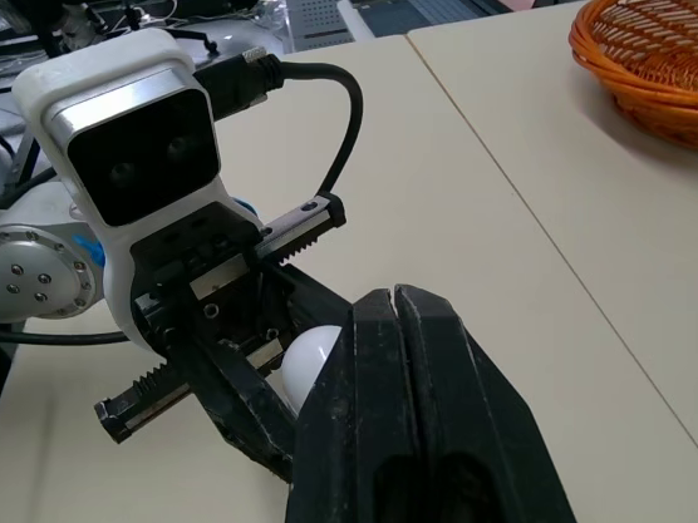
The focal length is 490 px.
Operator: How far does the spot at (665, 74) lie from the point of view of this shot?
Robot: 49.9 cm
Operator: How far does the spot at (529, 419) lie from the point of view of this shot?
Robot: 6.3 cm
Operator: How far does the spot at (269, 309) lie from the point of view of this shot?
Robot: 17.2 cm
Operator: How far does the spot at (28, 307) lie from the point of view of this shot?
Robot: 25.7 cm
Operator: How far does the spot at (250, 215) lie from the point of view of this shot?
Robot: 18.0 cm
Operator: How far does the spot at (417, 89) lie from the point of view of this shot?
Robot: 55.0 cm
